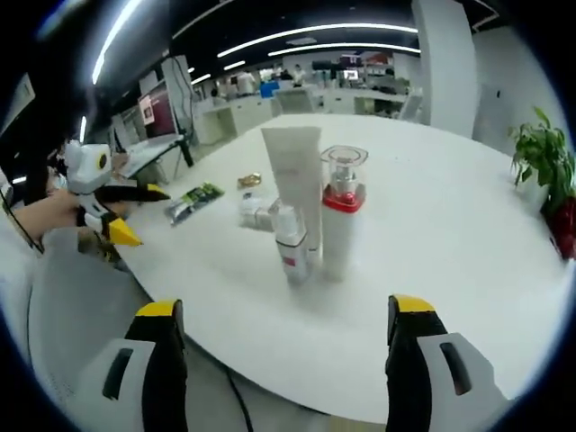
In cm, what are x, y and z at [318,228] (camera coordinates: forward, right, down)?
(22.8, 4.0, 1.4)

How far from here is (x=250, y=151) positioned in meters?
0.668

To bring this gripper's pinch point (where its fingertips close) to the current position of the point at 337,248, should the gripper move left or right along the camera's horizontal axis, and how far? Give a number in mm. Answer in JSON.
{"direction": "right", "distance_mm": 47}

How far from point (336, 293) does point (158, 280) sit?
30.3cm

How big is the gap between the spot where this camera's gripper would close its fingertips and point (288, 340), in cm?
11.0

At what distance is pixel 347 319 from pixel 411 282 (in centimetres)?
10.8

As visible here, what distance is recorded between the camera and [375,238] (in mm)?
283

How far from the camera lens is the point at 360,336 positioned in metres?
0.178

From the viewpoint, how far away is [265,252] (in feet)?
0.990

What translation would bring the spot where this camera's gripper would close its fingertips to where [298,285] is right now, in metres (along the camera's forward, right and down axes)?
(0.120, 0.007, 0.038)

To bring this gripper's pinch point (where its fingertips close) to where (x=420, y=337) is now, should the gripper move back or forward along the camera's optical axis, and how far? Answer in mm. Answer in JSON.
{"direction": "back", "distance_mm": 77}

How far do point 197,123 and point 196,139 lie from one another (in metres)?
0.362

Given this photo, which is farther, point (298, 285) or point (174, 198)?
point (174, 198)

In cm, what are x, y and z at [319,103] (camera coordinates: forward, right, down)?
(210.3, 44.8, -144.3)

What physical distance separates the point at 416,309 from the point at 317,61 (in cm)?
576.5

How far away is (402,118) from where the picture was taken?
4.309 feet

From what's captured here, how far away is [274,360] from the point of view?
6.80 inches

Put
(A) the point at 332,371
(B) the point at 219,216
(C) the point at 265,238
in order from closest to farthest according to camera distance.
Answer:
(A) the point at 332,371, (C) the point at 265,238, (B) the point at 219,216

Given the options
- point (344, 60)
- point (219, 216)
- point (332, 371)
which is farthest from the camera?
point (344, 60)

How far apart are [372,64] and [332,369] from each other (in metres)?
5.441

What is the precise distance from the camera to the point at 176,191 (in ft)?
1.766

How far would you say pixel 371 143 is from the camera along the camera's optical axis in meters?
0.583

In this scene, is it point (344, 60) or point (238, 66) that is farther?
point (238, 66)

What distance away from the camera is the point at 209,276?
279 mm

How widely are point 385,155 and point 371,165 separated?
0.095 m

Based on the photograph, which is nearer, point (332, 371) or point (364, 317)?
point (332, 371)

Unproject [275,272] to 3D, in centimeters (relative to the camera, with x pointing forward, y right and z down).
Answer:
(27.0, -1.3, 8.1)
